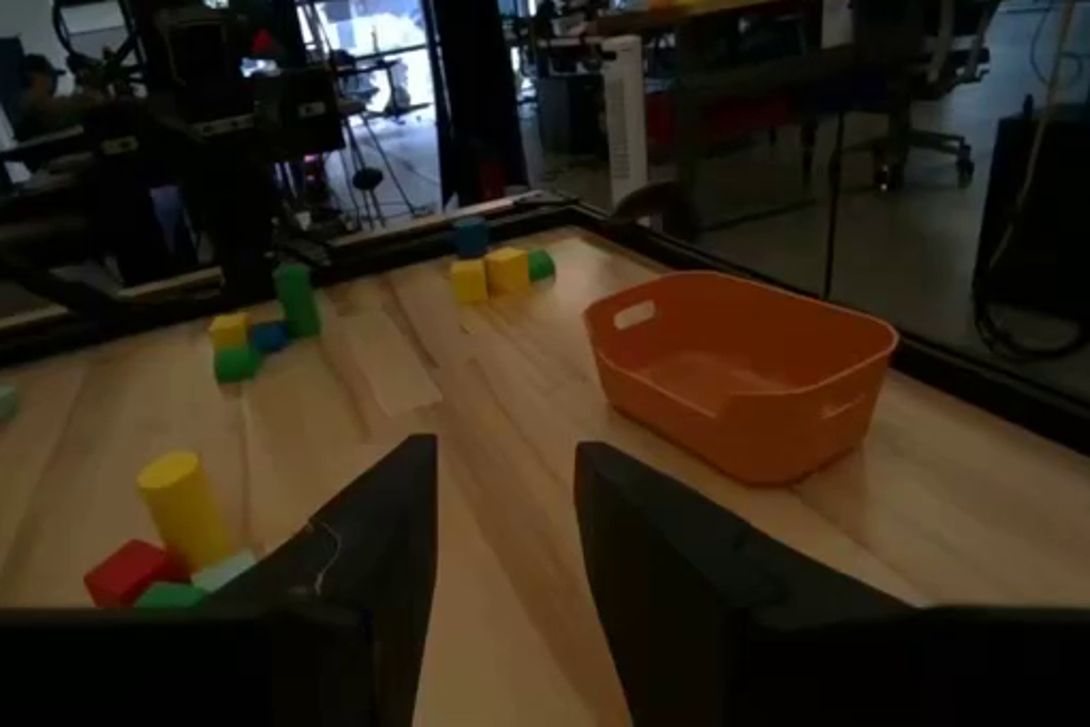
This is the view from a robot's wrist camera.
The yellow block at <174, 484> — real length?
5.7 centimeters
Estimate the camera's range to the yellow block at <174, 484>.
32.4 centimeters
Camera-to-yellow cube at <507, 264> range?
63.9 centimeters
